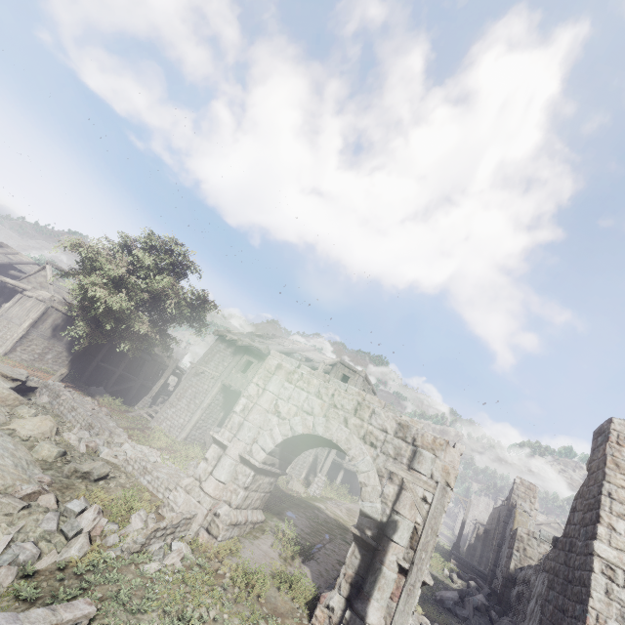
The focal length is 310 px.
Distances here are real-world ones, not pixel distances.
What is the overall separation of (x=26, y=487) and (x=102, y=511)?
211cm

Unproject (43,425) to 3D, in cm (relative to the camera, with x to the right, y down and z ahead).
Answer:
(-1032, 433, 1198)

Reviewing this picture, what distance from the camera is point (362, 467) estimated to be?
967 centimetres

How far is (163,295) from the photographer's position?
941 inches

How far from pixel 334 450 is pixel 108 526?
49.0ft

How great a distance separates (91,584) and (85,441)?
22.9 ft

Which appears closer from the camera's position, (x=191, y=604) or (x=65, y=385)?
(x=191, y=604)

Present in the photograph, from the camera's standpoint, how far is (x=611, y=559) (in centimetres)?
747

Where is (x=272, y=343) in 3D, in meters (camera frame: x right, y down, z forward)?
(-3.07, 2.39, 24.25)

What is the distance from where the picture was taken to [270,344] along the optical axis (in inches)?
925

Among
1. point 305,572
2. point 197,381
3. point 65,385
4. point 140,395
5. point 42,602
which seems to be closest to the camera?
point 42,602

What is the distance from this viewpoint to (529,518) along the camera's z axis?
1959cm

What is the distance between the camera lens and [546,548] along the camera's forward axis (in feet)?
48.3

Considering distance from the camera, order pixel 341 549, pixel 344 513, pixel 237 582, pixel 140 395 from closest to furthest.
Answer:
pixel 237 582 → pixel 341 549 → pixel 344 513 → pixel 140 395

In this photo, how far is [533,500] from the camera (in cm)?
1998

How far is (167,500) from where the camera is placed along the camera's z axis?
10344 mm

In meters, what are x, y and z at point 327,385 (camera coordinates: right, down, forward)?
(0.55, 2.66, 11.43)

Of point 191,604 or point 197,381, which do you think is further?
point 197,381

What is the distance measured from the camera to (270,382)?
464 inches

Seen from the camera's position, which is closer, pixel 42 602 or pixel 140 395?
pixel 42 602

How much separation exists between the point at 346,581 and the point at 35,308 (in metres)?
29.9

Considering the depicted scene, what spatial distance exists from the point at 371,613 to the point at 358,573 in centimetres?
84

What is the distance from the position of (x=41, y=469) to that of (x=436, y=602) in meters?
15.5
